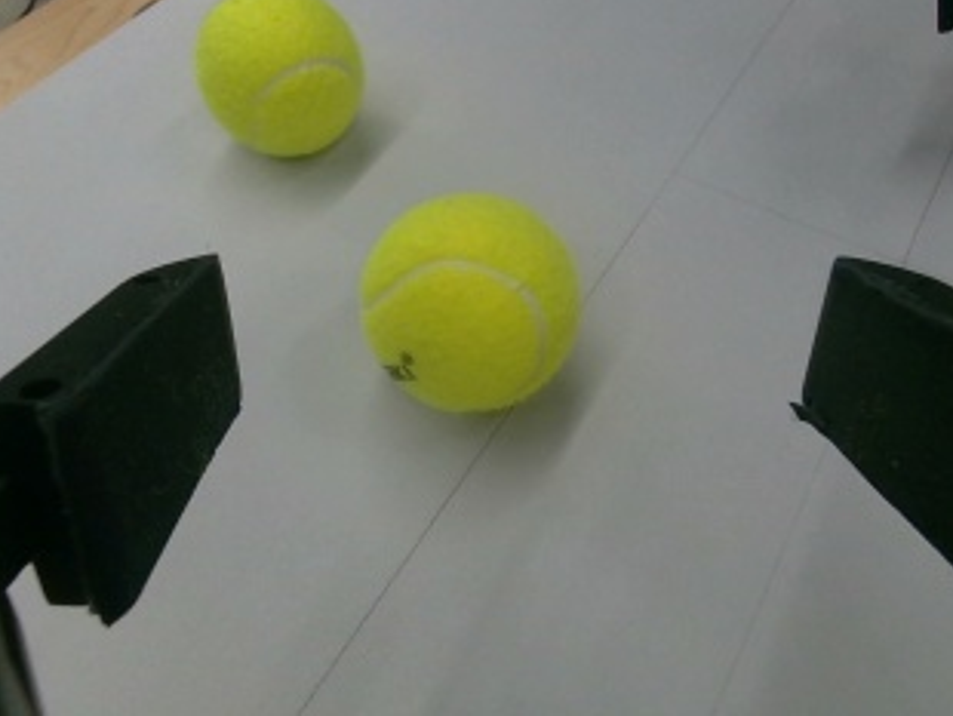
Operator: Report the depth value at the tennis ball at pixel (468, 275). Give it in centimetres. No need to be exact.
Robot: About 18 centimetres.
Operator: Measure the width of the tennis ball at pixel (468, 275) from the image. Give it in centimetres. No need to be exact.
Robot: About 6 centimetres.
